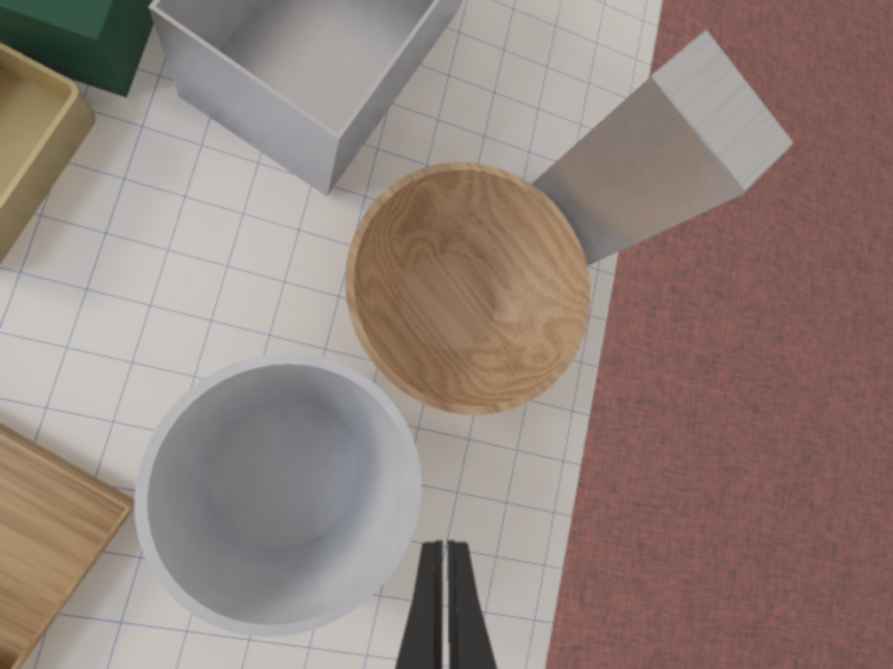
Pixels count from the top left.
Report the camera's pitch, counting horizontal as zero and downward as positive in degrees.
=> about 73°
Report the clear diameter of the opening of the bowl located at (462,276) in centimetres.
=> about 13 cm
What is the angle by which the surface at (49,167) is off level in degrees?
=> about 90°
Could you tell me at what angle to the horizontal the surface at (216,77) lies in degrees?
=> about 90°
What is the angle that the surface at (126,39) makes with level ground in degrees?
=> about 90°
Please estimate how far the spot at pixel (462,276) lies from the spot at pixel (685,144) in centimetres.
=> about 16 cm
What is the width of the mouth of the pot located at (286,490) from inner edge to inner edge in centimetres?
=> about 11 cm
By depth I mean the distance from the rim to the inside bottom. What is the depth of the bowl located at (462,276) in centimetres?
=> about 5 cm
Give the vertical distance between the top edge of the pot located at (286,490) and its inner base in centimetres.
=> about 8 cm
